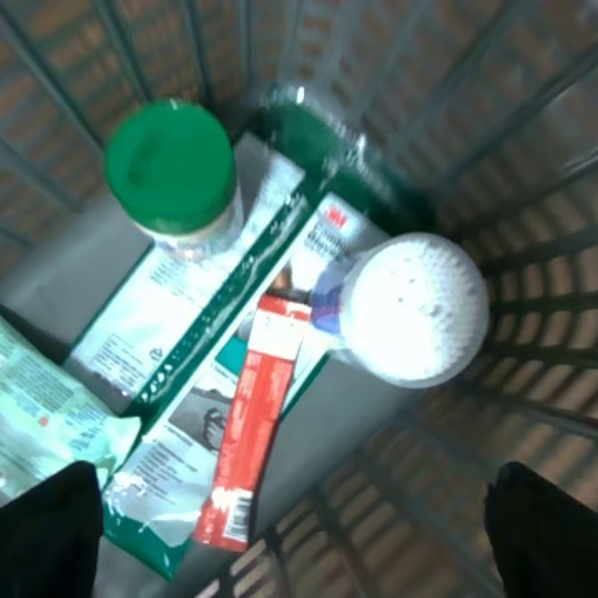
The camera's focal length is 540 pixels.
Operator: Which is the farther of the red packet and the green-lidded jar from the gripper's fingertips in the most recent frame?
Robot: red packet
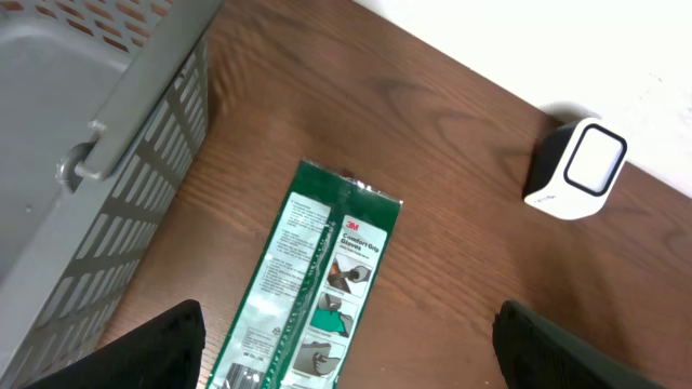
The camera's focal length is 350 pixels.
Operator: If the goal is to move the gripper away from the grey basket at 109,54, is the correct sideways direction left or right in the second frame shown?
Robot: right
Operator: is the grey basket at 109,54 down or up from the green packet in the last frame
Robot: up
